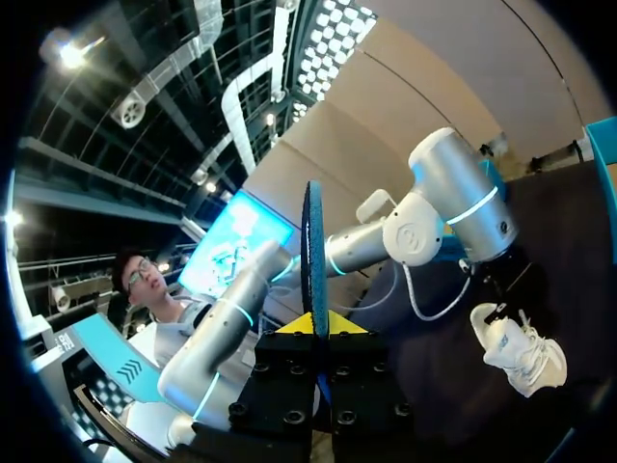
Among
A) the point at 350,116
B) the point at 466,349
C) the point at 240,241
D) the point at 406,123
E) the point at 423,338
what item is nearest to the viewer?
the point at 466,349

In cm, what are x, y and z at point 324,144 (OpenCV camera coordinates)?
(2.1, -100.5, 204.4)

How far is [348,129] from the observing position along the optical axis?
2.09 metres

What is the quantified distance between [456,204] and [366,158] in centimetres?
212.4

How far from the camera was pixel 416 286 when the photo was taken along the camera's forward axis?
68.2cm

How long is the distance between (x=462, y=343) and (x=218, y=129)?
731.9cm

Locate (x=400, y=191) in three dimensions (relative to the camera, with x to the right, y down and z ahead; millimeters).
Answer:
(926, -541, 2250)

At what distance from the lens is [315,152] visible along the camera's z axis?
203.3cm

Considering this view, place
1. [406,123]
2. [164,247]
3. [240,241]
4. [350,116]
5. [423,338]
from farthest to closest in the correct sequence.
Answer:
[164,247]
[350,116]
[406,123]
[240,241]
[423,338]

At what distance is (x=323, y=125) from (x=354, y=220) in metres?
1.12

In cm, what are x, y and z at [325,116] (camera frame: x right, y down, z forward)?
(3.3, -137.7, 202.9)

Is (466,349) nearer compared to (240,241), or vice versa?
(466,349)

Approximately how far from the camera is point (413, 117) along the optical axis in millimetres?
1801

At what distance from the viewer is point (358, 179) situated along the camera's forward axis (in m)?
2.13

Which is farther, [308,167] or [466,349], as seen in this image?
[308,167]

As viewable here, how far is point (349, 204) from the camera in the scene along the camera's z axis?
2132mm

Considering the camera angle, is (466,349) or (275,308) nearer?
(466,349)

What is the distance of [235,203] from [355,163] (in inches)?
51.82

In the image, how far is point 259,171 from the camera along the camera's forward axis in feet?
6.40

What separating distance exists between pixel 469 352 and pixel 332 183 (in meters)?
1.96

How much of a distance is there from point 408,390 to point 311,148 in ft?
7.05

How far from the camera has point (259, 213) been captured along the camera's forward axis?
179.1 centimetres

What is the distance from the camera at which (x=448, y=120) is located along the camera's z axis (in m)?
1.62
